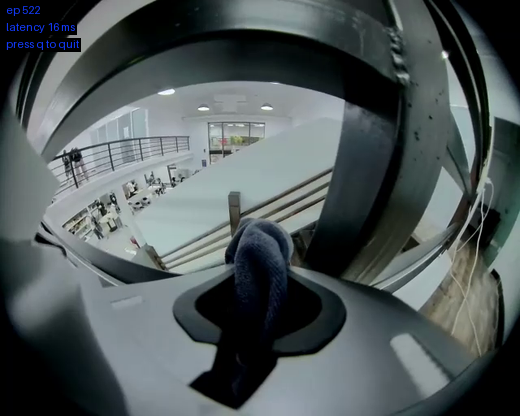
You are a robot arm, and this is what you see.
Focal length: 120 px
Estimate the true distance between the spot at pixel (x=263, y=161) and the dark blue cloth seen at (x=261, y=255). 1.47 m
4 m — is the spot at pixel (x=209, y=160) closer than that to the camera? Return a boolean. false
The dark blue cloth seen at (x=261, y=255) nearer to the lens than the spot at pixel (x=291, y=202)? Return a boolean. true
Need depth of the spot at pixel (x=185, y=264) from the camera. 2.33 m
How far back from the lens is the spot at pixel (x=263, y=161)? 1.44 m
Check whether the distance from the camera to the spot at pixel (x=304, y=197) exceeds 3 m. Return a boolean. false
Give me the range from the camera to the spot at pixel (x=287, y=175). 1.52 m
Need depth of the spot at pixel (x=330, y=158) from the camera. 1.42 m
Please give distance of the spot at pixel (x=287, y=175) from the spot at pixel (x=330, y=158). 0.62 m
